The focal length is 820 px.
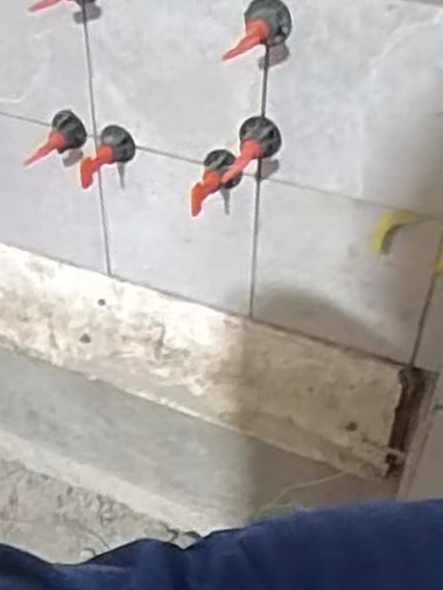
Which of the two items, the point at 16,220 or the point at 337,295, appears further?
the point at 16,220

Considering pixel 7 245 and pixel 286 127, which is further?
pixel 7 245

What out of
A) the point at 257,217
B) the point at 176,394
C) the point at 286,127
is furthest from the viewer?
the point at 176,394

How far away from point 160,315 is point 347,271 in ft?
0.685

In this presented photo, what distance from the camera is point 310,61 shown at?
1.978 ft

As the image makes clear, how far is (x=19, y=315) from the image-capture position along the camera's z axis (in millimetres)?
917

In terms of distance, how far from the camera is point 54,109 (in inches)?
28.75

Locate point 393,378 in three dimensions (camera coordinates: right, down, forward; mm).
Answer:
(153, 75, 734)

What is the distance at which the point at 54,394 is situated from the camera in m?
1.023

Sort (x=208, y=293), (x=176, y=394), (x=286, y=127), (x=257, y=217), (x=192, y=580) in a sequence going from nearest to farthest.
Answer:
(x=192, y=580), (x=286, y=127), (x=257, y=217), (x=208, y=293), (x=176, y=394)

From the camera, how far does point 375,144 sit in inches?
24.51

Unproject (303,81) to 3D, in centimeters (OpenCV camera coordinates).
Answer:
(5.8, -15.0, 61.5)

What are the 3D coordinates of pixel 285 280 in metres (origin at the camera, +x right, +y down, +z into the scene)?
(0.055, -0.011, 0.731)

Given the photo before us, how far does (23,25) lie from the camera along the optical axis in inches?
27.24

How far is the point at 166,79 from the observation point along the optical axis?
66.5 cm

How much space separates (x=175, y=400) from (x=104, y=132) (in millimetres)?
307

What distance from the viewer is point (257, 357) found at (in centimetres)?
79.7

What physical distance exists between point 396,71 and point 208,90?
14.4 cm

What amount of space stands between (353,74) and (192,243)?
0.721ft

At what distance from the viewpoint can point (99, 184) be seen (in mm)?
755

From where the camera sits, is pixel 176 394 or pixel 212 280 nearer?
pixel 212 280

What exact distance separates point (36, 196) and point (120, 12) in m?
0.212

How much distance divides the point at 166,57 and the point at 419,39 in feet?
0.634
